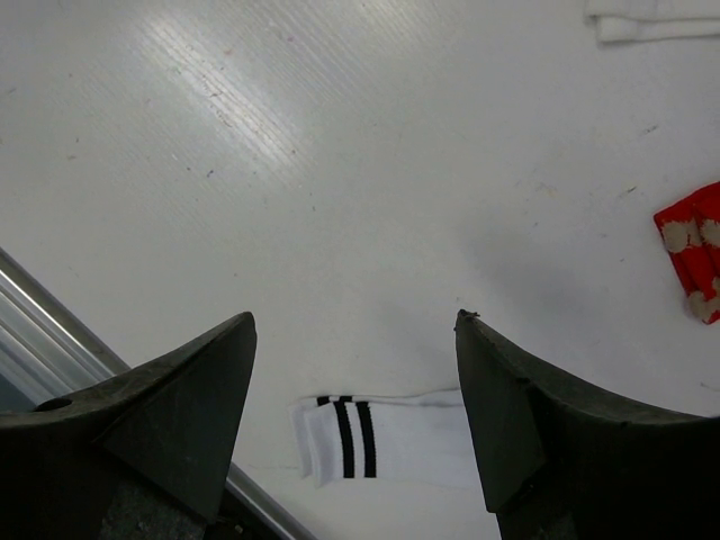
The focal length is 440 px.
Measured in 3D, the distance from pixel x=514, y=185 to pixel x=306, y=152 is 135 mm.
In the real scene, pixel x=289, y=149 and pixel x=44, y=65 are separated by 182 mm, point to point.
Taking depth into account, pixel x=592, y=475 and pixel x=365, y=303 are 262 mm apart.
Comparing how far pixel x=514, y=185 and pixel x=365, y=303 are from the camera, the nearer is pixel x=514, y=185.
Looking at pixel x=289, y=149 and pixel x=592, y=475, the one further back is pixel x=289, y=149.
In camera coordinates, pixel x=314, y=89 has a depth of 278 mm.
